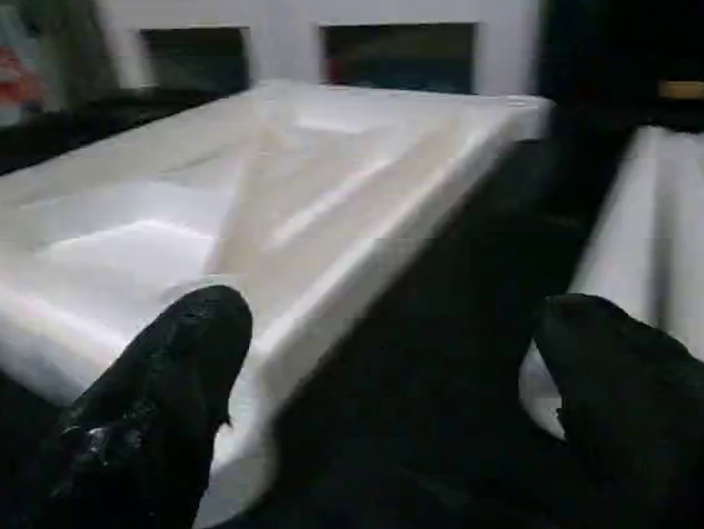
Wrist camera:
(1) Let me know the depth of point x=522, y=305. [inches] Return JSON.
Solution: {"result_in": 10.8}
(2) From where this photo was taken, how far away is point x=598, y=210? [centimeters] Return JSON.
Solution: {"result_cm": 36.4}
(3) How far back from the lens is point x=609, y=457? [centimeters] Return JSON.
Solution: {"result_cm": 7.0}
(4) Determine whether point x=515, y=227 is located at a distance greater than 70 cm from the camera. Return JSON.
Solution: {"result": false}
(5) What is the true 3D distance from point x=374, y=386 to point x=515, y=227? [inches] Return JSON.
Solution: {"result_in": 7.1}
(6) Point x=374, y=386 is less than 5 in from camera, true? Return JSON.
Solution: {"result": false}
